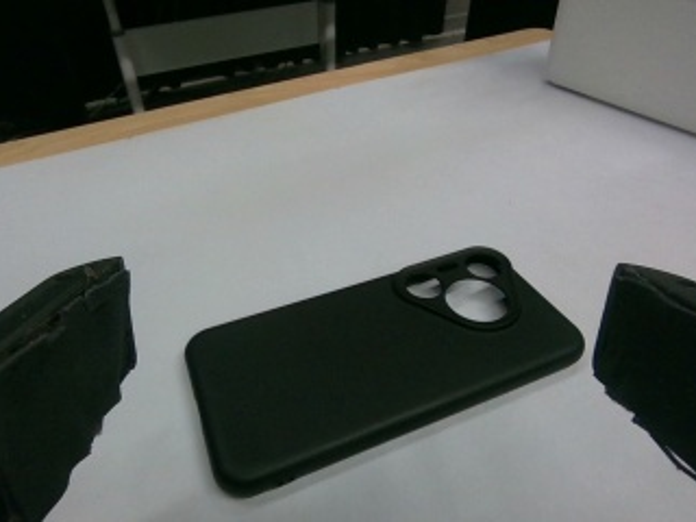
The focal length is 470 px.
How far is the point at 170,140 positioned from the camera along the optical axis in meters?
0.373

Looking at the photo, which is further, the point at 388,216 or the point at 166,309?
the point at 388,216

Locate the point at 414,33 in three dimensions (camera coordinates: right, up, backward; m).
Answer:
(0.353, 1.227, -2.566)

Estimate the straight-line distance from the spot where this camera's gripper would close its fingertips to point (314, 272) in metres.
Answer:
0.142

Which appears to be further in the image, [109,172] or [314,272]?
[109,172]

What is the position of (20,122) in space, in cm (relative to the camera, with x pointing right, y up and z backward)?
(-116.2, 49.1, -159.7)

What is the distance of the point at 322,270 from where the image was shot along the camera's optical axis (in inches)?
10.06

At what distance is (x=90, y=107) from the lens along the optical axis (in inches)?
69.23

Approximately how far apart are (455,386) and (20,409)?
6.27 inches

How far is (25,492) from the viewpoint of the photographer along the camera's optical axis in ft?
0.193

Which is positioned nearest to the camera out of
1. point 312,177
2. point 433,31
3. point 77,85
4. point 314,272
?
point 314,272

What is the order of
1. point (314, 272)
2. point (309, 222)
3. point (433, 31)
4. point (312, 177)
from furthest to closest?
1. point (433, 31)
2. point (312, 177)
3. point (309, 222)
4. point (314, 272)

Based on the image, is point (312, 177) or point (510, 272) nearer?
point (510, 272)

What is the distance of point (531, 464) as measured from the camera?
176 mm

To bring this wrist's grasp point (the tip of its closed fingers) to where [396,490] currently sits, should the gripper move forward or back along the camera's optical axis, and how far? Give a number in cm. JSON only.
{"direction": "forward", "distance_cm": 5.3}

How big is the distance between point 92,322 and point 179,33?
174.4 centimetres

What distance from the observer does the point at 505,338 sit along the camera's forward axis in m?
0.208

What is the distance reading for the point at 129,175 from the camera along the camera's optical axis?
33.1 centimetres

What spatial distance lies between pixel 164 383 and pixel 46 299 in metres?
0.141

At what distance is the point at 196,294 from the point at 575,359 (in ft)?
0.591

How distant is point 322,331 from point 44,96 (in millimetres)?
1719

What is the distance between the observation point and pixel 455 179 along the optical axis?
1.083ft

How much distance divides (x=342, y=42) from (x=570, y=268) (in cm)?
237.9

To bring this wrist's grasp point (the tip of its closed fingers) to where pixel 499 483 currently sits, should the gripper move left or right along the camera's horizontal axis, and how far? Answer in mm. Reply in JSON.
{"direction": "right", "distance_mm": 51}

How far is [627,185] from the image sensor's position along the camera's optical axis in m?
0.327

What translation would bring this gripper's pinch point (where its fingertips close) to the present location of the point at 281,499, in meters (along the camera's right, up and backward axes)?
(-0.026, -0.076, -0.049)

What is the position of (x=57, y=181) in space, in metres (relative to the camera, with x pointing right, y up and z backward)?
(-0.207, 0.057, -0.323)
